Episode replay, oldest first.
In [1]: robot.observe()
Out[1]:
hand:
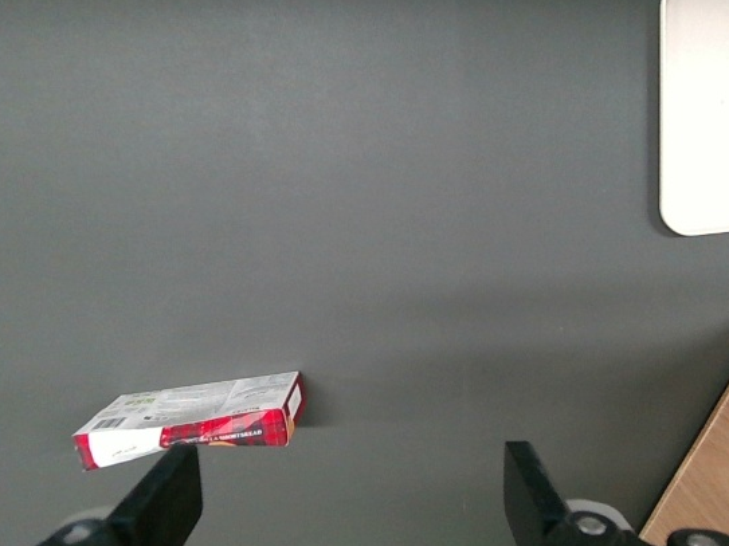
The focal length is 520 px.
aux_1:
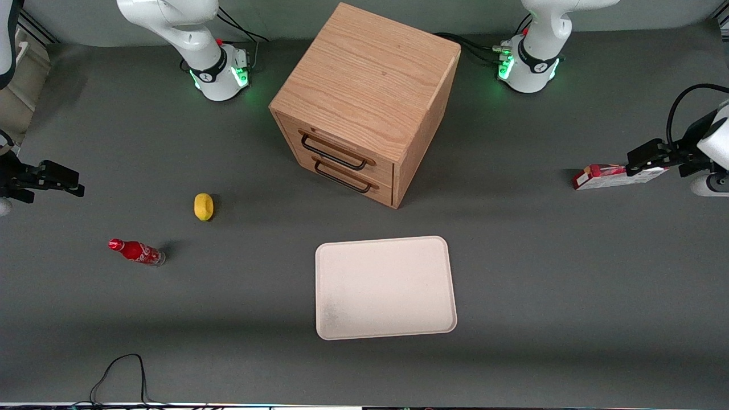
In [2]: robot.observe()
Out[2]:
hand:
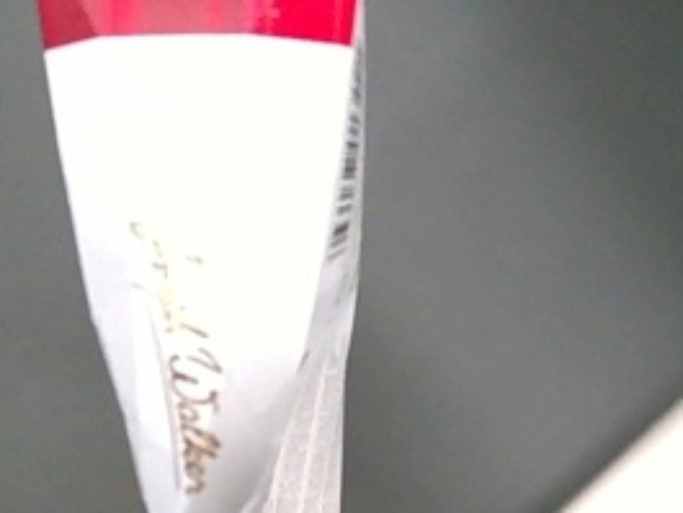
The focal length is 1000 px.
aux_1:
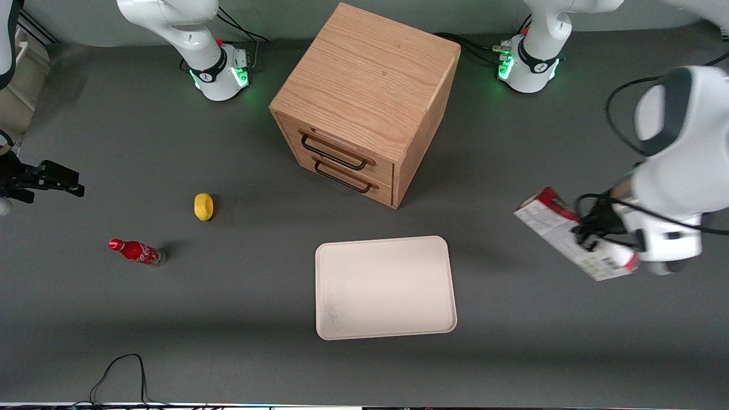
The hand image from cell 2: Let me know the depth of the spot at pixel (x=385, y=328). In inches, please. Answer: 19.8
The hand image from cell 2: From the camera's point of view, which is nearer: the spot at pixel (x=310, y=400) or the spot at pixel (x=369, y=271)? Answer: spot at pixel (x=310, y=400)
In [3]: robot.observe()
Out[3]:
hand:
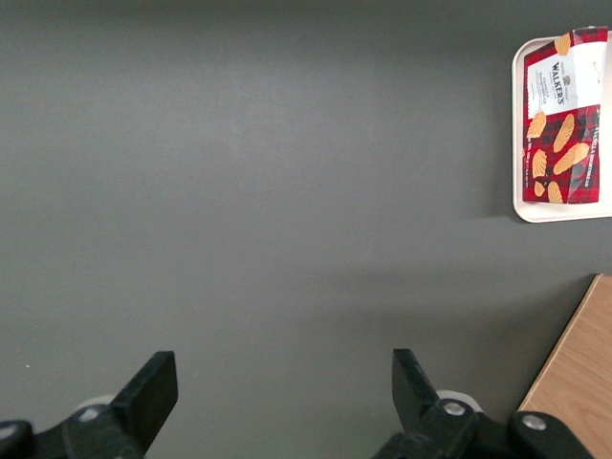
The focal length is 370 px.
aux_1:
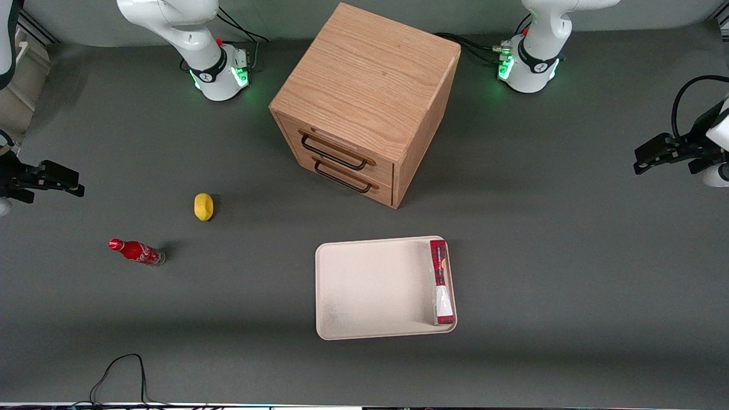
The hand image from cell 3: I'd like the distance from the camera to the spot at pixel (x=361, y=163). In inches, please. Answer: 22.4
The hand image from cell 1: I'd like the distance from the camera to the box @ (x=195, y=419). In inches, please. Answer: 20.6
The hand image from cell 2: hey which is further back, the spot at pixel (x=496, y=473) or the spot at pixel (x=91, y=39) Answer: spot at pixel (x=496, y=473)
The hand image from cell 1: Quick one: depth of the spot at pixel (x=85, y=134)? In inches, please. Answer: 22.1
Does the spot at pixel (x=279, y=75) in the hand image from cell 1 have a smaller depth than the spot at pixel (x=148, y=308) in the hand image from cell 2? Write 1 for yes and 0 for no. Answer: 0
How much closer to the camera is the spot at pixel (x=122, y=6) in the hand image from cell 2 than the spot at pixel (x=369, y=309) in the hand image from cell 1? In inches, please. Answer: 18.3
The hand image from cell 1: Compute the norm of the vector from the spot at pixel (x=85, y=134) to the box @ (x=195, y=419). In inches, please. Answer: 12.6
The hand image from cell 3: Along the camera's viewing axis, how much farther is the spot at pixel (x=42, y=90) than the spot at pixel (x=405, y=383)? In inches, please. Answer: 17.3
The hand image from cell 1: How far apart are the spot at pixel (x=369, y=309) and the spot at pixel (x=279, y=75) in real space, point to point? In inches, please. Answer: 10.5
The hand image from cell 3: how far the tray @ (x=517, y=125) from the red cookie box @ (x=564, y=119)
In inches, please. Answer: 3.2
